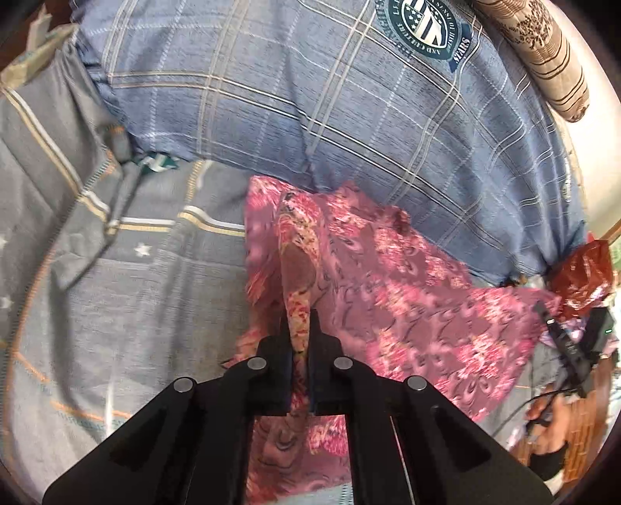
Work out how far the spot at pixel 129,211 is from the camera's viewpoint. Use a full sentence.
In camera coordinates, the spot at pixel 129,211 has a depth of 22.1 cm.

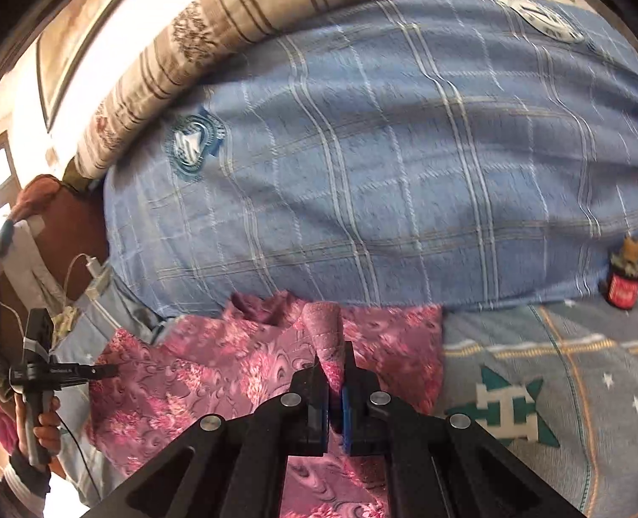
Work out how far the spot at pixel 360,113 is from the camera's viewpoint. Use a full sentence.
In camera coordinates, the spot at pixel 360,113 has a depth of 27.1 cm.

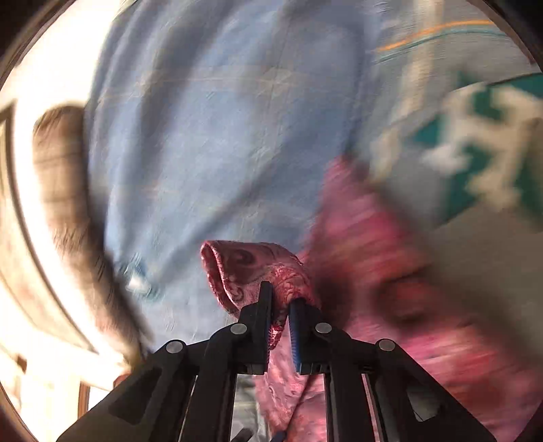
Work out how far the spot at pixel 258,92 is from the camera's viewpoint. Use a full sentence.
In camera coordinates, the spot at pixel 258,92 has a depth of 17.6 cm.

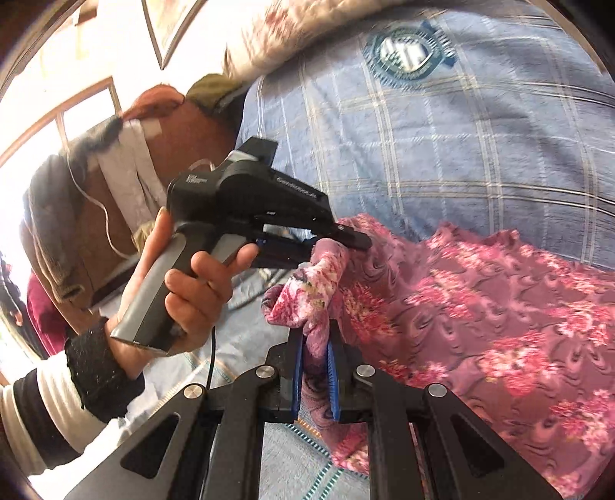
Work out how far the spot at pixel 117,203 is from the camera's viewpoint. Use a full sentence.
In camera coordinates, the spot at pixel 117,203 has a depth of 52.8 cm.

